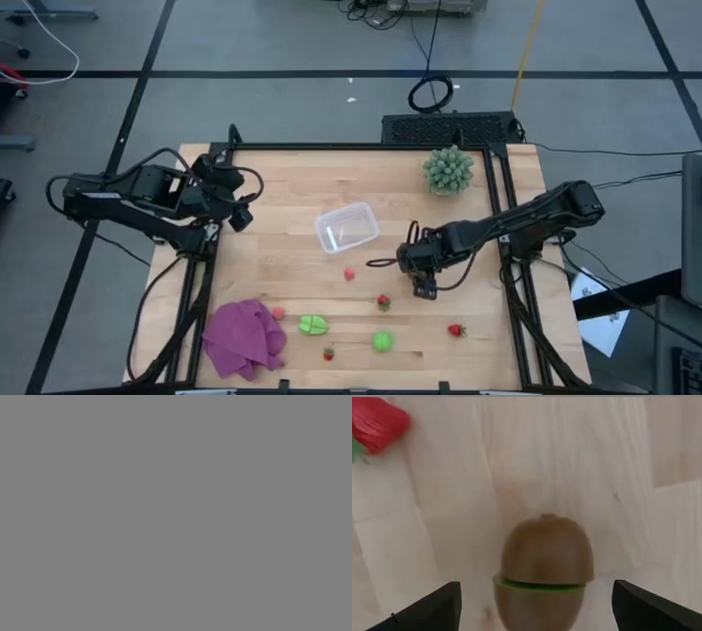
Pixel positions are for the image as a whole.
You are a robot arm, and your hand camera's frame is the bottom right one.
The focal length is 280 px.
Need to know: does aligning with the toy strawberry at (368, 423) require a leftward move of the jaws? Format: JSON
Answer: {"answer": true}
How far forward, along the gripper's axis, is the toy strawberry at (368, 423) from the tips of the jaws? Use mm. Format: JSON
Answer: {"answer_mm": 55}
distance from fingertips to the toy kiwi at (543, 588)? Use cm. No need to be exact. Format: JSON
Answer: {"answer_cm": 3}
